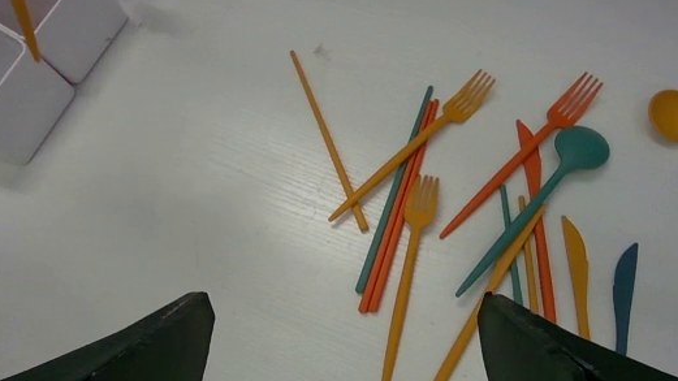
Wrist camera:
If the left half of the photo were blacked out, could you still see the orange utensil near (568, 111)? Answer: yes
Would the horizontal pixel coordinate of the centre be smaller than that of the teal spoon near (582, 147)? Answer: yes
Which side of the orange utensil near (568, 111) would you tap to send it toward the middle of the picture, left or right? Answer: right
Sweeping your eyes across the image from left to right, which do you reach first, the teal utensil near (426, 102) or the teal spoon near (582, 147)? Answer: the teal utensil
